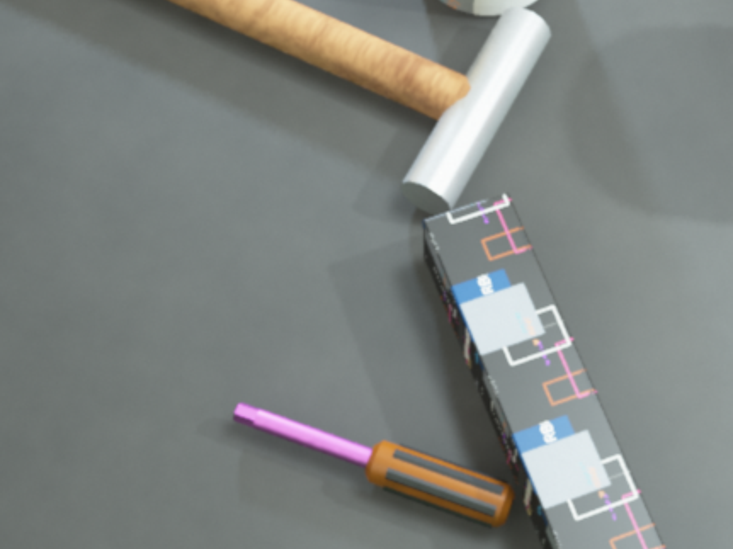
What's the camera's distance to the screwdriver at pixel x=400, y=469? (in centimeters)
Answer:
70.7 cm.
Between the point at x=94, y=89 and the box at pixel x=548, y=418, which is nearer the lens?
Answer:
The box at pixel x=548, y=418.
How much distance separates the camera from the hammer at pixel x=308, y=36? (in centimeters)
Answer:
79.8 cm.
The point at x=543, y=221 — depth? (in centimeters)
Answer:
77.7 cm.
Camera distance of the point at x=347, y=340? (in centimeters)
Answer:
75.5 cm.
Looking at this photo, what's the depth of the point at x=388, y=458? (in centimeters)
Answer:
70.9 cm.
